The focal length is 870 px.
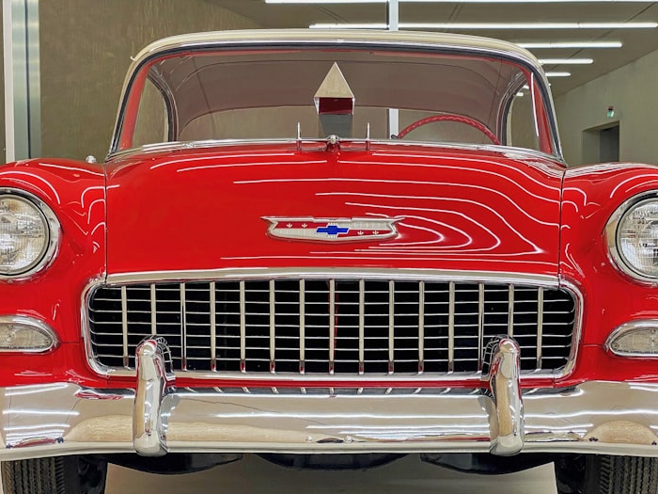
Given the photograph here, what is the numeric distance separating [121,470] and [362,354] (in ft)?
4.07

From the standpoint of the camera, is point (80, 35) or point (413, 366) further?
point (80, 35)

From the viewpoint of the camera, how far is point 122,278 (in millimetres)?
1589

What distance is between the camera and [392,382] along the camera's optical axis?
1619 millimetres

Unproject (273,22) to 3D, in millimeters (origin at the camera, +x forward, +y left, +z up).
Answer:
(6031, 386, 1551)

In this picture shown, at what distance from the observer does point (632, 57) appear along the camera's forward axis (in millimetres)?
6093

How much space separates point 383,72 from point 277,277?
1197 millimetres

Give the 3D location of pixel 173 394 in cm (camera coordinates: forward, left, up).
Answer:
(154, 28, -26)

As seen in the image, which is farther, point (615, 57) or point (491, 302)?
point (615, 57)

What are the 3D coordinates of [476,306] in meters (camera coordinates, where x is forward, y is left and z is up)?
(1.67, -0.28, -0.11)

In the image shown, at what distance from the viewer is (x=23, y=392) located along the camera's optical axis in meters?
1.57

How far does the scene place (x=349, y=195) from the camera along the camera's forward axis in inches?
64.5

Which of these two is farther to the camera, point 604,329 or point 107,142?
point 107,142

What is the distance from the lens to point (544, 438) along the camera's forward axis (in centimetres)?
153

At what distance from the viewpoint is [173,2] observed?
612 cm

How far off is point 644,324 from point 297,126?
1061 millimetres

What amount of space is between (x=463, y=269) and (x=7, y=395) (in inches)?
33.7

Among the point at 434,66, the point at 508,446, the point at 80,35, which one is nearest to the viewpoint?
the point at 508,446

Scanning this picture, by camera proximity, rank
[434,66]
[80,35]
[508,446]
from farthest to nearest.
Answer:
[80,35] > [434,66] > [508,446]

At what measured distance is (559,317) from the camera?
1.65m

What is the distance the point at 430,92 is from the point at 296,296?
1.24 meters

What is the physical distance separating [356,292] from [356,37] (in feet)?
3.70

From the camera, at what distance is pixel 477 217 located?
1625 mm
